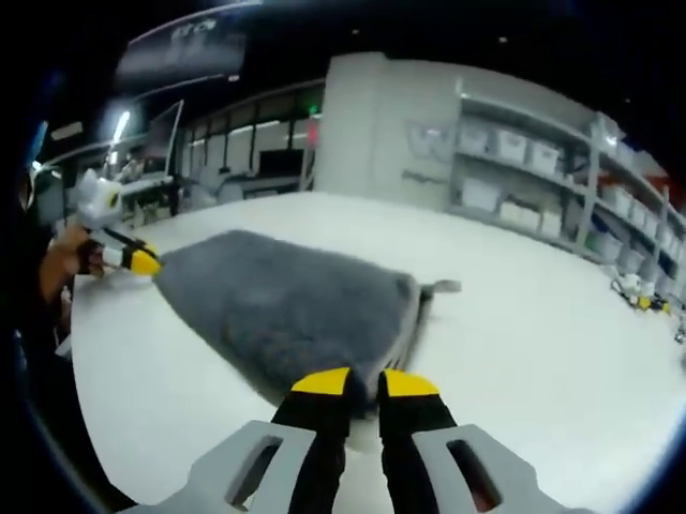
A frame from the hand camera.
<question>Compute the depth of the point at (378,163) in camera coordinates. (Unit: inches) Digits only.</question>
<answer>101</answer>
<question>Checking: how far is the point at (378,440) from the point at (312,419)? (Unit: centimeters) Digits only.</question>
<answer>7</answer>
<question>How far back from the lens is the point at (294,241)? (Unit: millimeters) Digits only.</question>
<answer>410</answer>
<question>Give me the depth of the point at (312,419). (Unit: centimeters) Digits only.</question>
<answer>6</answer>
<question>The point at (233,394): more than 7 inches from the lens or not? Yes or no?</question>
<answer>No</answer>
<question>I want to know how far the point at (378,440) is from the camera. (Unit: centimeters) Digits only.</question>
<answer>11</answer>
